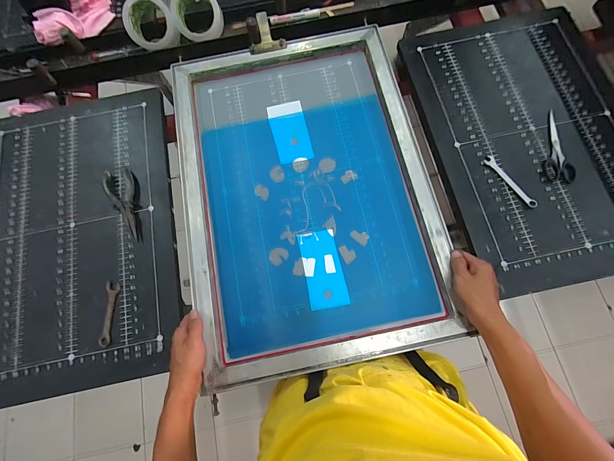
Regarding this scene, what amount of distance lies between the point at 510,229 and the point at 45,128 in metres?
1.002

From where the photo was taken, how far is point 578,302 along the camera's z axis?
1324 millimetres

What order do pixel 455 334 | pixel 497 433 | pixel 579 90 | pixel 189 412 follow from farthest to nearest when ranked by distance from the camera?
pixel 579 90 → pixel 455 334 → pixel 189 412 → pixel 497 433

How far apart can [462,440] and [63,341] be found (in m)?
0.636

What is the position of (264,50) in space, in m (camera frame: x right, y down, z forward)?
(-0.095, -0.404, 0.629)

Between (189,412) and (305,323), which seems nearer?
(189,412)

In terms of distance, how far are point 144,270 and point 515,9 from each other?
3.939 feet

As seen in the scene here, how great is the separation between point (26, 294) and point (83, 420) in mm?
1186

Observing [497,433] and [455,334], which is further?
[455,334]

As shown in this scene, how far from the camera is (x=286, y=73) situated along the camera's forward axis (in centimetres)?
63.5

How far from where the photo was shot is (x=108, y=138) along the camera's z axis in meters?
0.605

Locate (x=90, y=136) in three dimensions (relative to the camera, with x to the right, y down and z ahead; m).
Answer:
(-0.477, -0.207, 0.616)

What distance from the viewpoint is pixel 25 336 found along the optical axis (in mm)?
519

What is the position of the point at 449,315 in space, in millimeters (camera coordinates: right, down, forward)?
(245, 146, 481)

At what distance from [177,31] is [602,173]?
928 millimetres

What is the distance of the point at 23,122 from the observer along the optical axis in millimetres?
630

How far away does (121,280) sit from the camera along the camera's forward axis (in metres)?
0.529

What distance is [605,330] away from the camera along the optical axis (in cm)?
130.6

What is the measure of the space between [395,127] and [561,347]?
4.856 ft

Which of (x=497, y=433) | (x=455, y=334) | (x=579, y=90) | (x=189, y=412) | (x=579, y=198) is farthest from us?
(x=579, y=90)

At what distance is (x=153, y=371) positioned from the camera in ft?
1.605

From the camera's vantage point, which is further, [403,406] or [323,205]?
[323,205]

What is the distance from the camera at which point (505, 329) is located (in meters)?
0.392
